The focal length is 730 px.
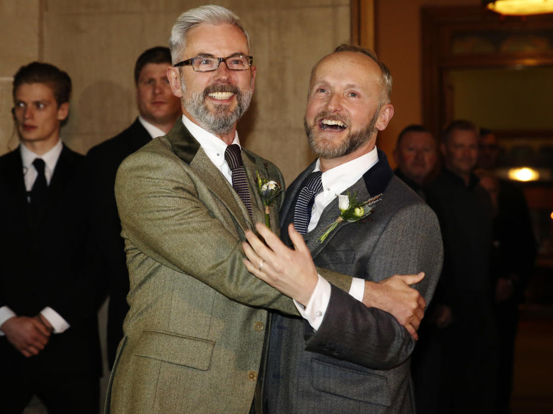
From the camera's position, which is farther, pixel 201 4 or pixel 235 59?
pixel 201 4

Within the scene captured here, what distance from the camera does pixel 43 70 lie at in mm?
4033

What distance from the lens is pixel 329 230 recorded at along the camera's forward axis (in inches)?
93.8

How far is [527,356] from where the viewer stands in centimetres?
803

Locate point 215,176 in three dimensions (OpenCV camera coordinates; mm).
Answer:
(-201, -102, 2390)

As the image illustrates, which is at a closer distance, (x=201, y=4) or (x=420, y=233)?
(x=420, y=233)

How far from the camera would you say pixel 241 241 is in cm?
230

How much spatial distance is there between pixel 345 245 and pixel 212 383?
61cm

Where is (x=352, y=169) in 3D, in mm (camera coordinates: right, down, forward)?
(272, -135, 2603)

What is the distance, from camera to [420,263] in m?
2.33

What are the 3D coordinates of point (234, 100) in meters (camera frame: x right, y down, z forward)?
(-0.15, -0.38, 2.59)

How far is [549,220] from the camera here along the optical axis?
34.4 feet

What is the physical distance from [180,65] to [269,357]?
42.4 inches

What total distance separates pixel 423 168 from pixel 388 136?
4.57m

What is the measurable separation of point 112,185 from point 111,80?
1.30 metres

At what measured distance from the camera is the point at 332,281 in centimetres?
218

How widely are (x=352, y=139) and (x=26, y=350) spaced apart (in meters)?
2.08

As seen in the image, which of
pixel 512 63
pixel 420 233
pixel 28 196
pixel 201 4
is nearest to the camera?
pixel 420 233

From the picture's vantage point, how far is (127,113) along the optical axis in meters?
4.87

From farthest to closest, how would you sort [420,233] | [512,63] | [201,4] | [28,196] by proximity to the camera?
1. [512,63]
2. [201,4]
3. [28,196]
4. [420,233]

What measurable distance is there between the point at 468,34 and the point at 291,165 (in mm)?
5779

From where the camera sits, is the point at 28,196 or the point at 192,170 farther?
the point at 28,196

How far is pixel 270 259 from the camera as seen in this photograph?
2.02m
